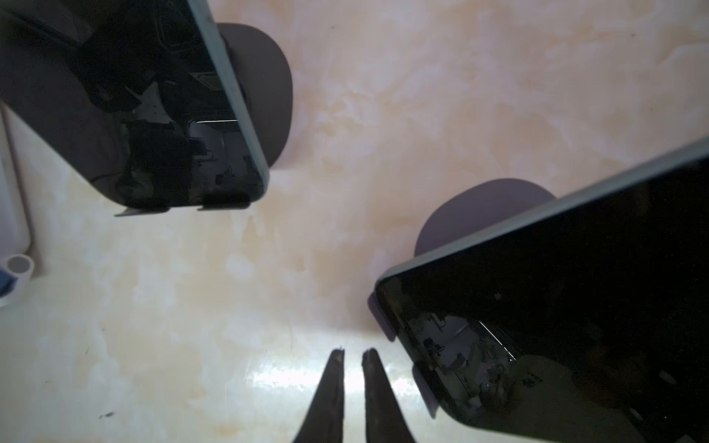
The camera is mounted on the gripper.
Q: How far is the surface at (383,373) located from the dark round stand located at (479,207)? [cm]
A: 9 cm
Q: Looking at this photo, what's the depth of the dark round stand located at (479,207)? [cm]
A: 13 cm
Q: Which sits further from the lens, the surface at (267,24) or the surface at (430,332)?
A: the surface at (267,24)
